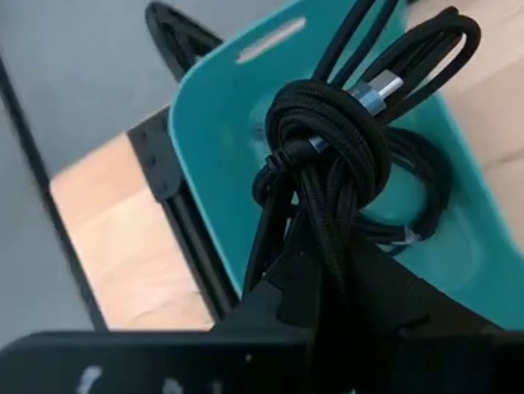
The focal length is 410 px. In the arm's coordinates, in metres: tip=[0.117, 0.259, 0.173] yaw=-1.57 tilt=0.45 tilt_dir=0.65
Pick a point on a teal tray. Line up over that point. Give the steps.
Teal tray: pixel (470, 261)
Going straight down, the gripper lands at: (375, 208)
Offset right in the picture ≈ 0.059 m
Offset up in the picture ≈ -0.032 m
Picture right, in the arm's axes = (cos(yaw), sin(yaw)) = (cos(-1.57), sin(-1.57)) = (0.001, -1.000)
Picture up, in the arm's axes = (-sin(yaw), cos(yaw)) = (1.000, 0.001)
Move = offset right · picture right + offset up · picture up = 0.059 · (0.001, -1.000) + (-0.032) · (1.000, 0.001) = (-0.032, -0.059) m
Goal = tip + move = (0.117, 0.259) + (-0.032, -0.059) = (0.085, 0.200) m
Distance to move = √((-0.032)² + (-0.059)²) = 0.067 m
Lined up already (within 0.02 m)? 0.067 ≥ 0.02, so no
